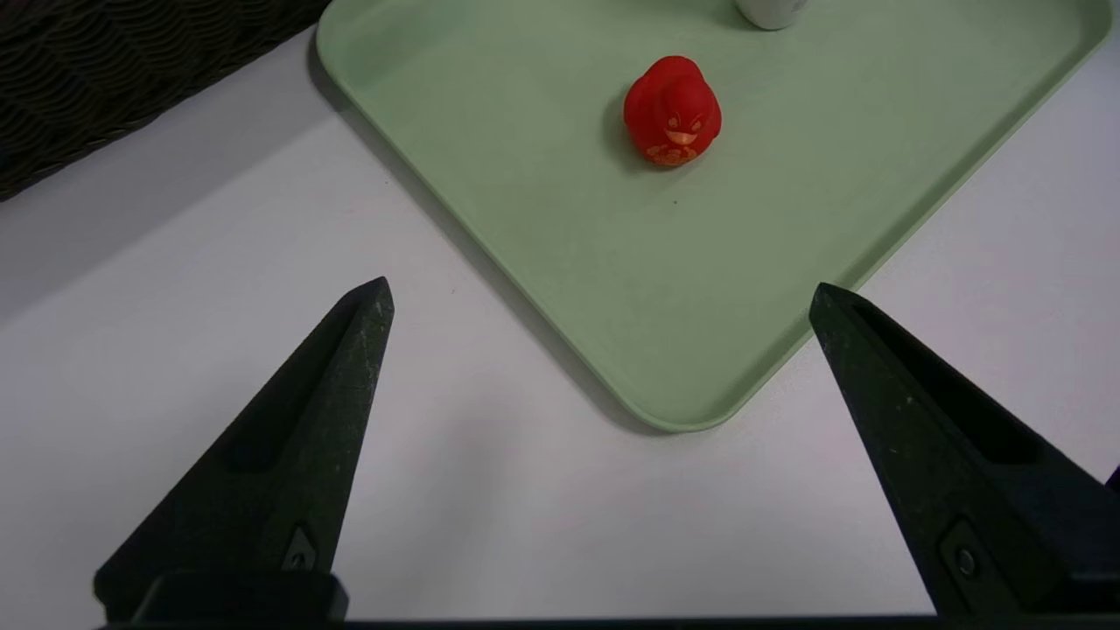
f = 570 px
the green tray at (788, 227) / the dark brown basket at (78, 78) distance (inches) = 12
the green tray at (788, 227) or the dark brown basket at (78, 78) nearer camera = dark brown basket
depth at the red duck at (671, 112) (inches) = 10
